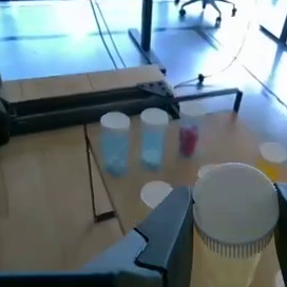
<question>Compared with the spot at <110, 124>, is the white cap at <229, 226> closer to the camera?
a) Yes b) No</question>
<answer>a</answer>
<question>From the white cap at <229, 226>, how far is the spot at <254, 150>?
a) 31.6 centimetres b) 21.2 centimetres</question>
<answer>a</answer>
<question>Does the spot at <211, 236> lie beyond 5 centimetres of the camera?
a) No b) Yes</question>
<answer>b</answer>
<question>Estimate how far from the lens the spot at <205, 123> is.
a) 12.9 centimetres b) 42.1 centimetres c) 7.1 centimetres d) 23.3 centimetres</question>
<answer>b</answer>
<question>Depth comparison between the spot at <60, 246> and the spot at <219, 206>: which is farther?
a) the spot at <60, 246> b) the spot at <219, 206></question>
<answer>a</answer>
<question>Would you say the spot at <36, 91> sits under 170 centimetres away from the camera?
a) Yes b) No</question>
<answer>a</answer>
